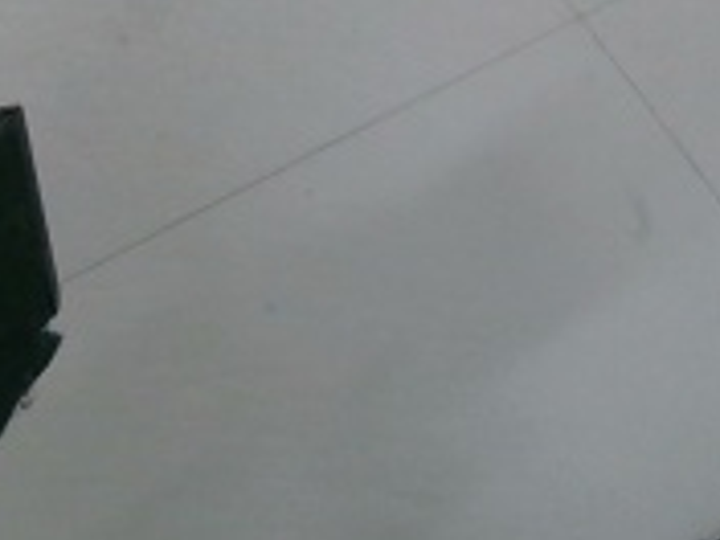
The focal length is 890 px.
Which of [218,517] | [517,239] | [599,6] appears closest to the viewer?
[218,517]

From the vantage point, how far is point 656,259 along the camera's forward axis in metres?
0.186

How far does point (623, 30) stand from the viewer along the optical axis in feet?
0.669

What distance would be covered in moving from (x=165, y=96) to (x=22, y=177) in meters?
0.106

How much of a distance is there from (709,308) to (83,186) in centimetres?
13.1

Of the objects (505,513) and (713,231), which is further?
(713,231)

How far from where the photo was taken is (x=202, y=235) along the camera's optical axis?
179mm

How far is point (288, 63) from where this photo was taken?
0.193m

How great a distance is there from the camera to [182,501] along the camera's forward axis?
16.2 cm

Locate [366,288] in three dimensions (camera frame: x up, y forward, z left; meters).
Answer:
(-0.004, 0.178, -0.002)

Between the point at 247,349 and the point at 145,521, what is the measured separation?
0.035 metres

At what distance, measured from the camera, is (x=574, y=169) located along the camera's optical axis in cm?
19.1

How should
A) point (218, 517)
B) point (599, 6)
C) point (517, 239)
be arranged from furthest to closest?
1. point (599, 6)
2. point (517, 239)
3. point (218, 517)

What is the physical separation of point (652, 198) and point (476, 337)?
0.171ft

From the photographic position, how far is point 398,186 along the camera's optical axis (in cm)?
18.6

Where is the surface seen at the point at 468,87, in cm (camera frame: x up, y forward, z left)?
(4.1, 19.5, -2.4)

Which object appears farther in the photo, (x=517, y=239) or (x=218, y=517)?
(x=517, y=239)

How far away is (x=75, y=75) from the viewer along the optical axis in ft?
0.615

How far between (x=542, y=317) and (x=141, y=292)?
7.9 cm

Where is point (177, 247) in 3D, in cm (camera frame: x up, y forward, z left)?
(0.5, 17.7, 3.5)

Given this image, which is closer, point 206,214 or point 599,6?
point 206,214

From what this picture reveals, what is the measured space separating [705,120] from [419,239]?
7.5cm

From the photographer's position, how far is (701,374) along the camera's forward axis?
17.9cm
